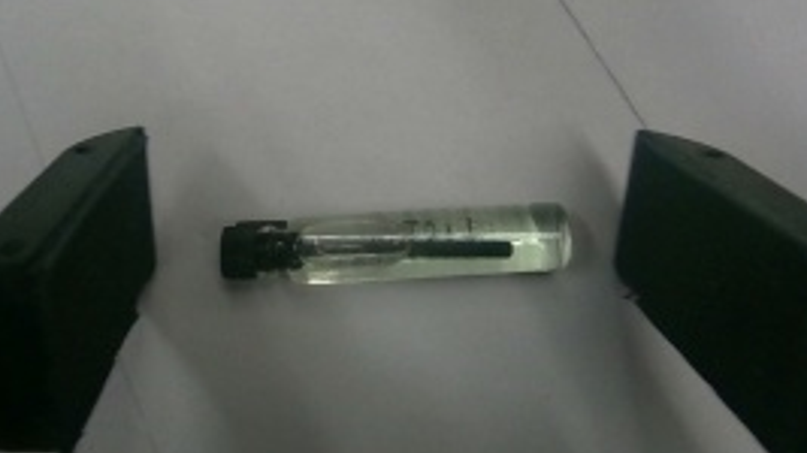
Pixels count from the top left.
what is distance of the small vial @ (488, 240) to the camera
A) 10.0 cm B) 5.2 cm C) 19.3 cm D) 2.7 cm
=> A
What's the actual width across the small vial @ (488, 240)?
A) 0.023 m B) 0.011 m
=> B
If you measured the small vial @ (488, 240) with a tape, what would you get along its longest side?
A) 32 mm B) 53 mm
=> B
